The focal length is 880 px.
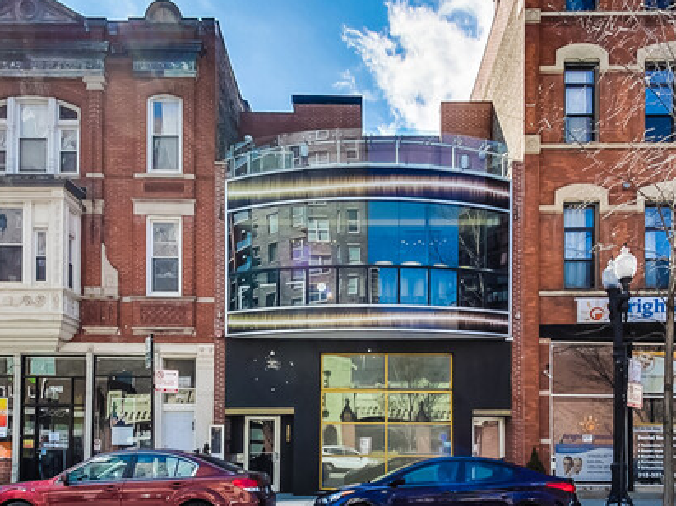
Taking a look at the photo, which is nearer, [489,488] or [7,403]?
[489,488]

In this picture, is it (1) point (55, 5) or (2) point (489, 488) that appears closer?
(2) point (489, 488)

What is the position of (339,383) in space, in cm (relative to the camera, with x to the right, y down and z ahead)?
(4, 313, 2112)

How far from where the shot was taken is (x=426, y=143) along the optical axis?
2059 centimetres

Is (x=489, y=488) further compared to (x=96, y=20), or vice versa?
(x=96, y=20)

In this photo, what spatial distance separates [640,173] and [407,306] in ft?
21.3

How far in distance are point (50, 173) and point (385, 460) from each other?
35.1 feet

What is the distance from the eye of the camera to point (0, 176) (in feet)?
67.8

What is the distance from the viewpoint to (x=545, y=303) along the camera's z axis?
20.8 meters

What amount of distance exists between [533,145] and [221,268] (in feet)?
26.7

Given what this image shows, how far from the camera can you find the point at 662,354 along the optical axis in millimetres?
20614

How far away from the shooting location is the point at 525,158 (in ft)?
68.9

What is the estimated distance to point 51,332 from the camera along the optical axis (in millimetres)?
20674

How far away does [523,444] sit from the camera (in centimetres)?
2034

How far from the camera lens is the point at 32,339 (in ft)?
68.7

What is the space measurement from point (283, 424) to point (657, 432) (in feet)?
28.9

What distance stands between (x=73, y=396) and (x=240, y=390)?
4101 mm

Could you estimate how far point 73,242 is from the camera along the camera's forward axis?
21384 mm

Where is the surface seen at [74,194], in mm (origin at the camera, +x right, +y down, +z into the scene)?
(-6278, -1397, 21224)

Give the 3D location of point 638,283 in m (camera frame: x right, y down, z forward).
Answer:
(7.18, 0.73, 20.72)

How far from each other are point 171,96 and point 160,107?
1.38 feet
